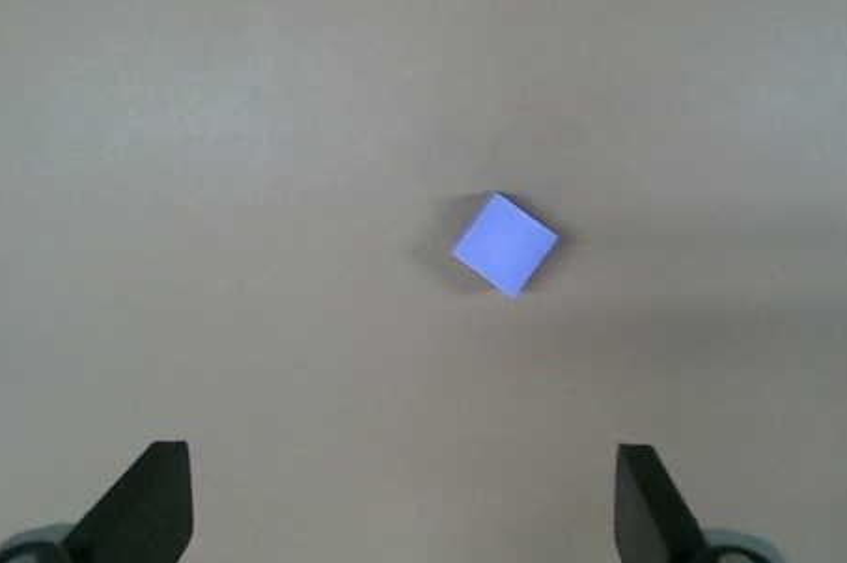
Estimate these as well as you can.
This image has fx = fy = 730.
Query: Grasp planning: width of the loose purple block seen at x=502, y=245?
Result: It measures about 66 millimeters.
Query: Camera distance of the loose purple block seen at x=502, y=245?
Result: Close to 564 millimeters.
